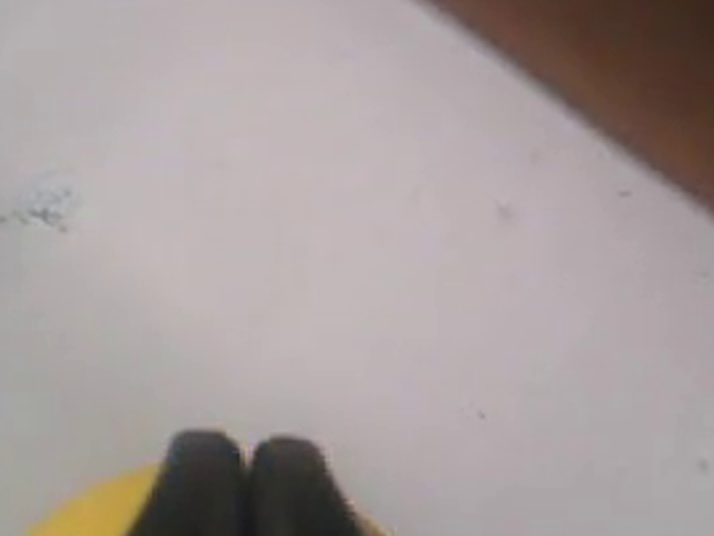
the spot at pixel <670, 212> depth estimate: 22 centimetres.
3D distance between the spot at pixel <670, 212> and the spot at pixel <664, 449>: 4 centimetres.
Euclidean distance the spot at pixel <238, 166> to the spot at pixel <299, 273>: 2 centimetres.
